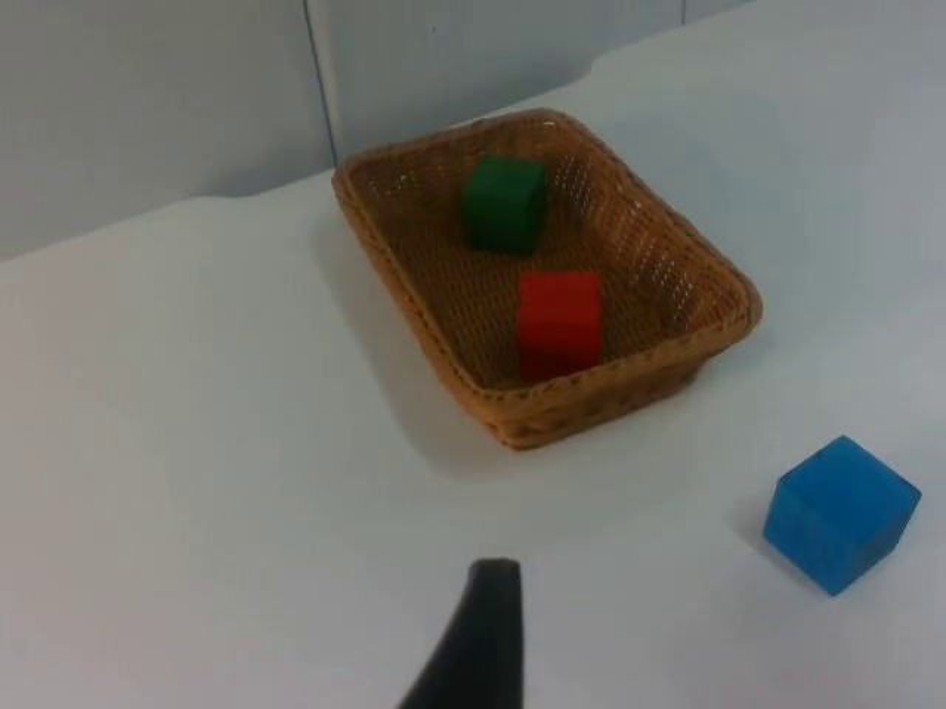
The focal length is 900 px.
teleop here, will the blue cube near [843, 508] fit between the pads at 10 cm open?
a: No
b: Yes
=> b
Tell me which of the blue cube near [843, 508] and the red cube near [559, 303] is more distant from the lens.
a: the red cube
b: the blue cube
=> a
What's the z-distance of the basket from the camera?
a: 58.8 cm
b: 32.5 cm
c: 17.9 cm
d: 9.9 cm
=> a
